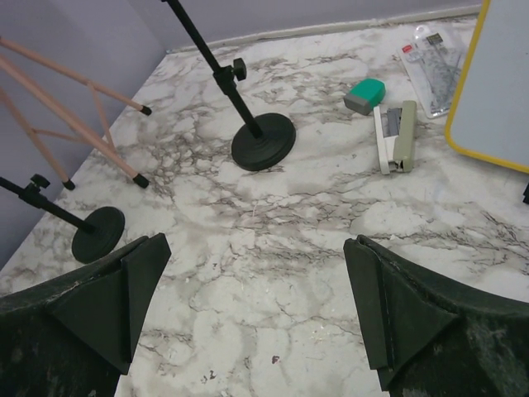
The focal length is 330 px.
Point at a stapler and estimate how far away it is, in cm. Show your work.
Location: (393, 123)
Edge pixels: (377, 139), (413, 135)
Span in pixels = sqrt((413 - 377)^2 + (139 - 135)^2) = 36 px
Physical span: about 4.2 cm
Depth = focal length * physical span / span in pixels = 330 * 4.2 / 36 = 38.5 cm
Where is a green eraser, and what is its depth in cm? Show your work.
Location: (368, 93)
Edge pixels: (352, 109), (380, 81)
Span in pixels = sqrt((380 - 352)^2 + (109 - 81)^2) = 40 px
Physical span: about 5.6 cm
Depth = focal length * physical span / span in pixels = 330 * 5.6 / 40 = 46.2 cm
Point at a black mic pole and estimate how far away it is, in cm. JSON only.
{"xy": [265, 140], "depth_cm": 51.2}
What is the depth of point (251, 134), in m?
0.53
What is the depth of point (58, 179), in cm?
77.4
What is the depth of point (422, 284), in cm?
8.7
